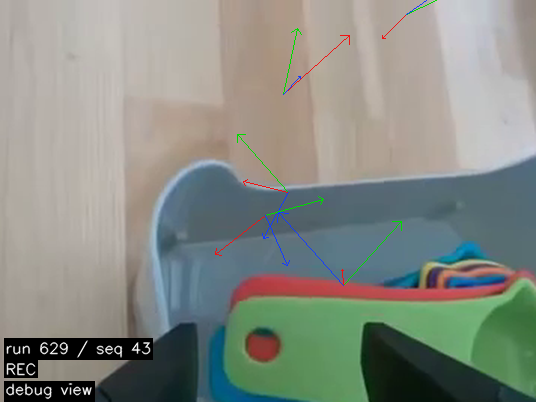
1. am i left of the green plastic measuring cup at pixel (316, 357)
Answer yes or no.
yes
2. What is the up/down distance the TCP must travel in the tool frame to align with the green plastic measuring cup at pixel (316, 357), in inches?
down 1 inch
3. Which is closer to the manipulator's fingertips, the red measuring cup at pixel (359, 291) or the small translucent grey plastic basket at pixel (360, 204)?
the red measuring cup
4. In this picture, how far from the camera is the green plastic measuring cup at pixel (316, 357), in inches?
6 inches
